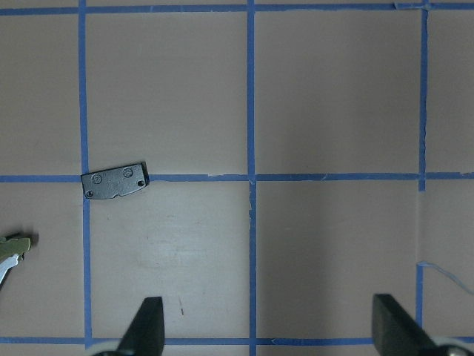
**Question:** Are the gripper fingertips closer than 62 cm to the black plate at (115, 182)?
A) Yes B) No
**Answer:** A)

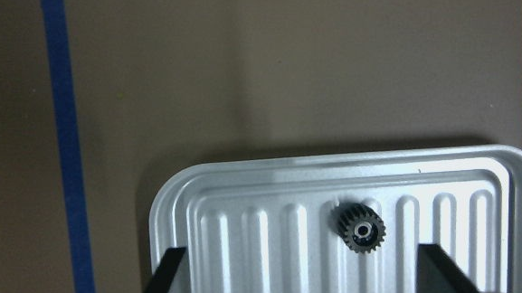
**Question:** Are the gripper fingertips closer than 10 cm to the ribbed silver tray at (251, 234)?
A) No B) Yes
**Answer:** B)

